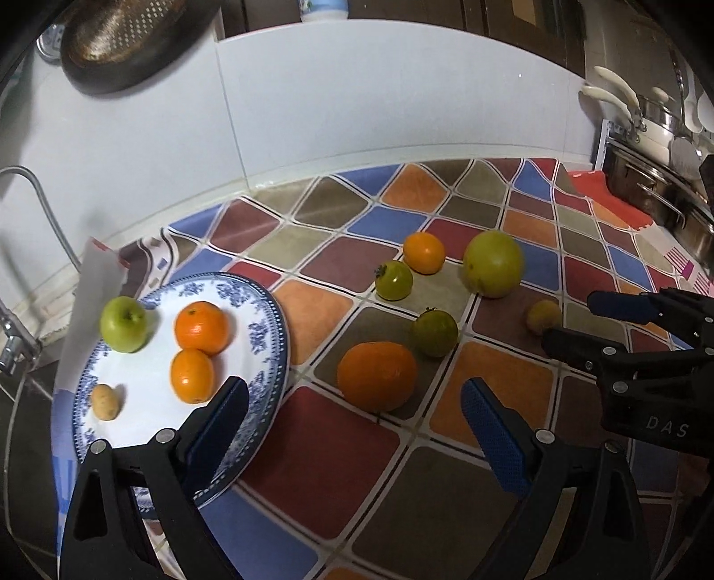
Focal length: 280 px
Camera-to-desk near column 321, row 486 range in centimeters? No need to be exact. -> 12 cm
Measured from the camera, is the blue-patterned plate near column 268, row 321 farther than the green tomato near column 434, row 333? -> Yes
How far do you reckon the green tomato near column 434, row 333 is from the desk near column 321, row 486 in centimeters? No need to be exact. -> 10 cm
How long would a straight line from the green apple near column 123, row 325 to the blue-patterned plate near column 268, row 321 be in centimeters? No need to be exact. -> 13 cm
What's the camera's distance to the green apple near column 123, row 325 in centimeters? No need to be exact. -> 17 cm
Tell me the distance from the viewpoint to the big yellow-green round fruit near column 492, row 263. I need it in centimeters. No need to be exact. -> 17 cm
How far is point column 477, row 214 located from the big yellow-green round fruit near column 492, row 263 in centimeters? No need to be exact. -> 15 cm
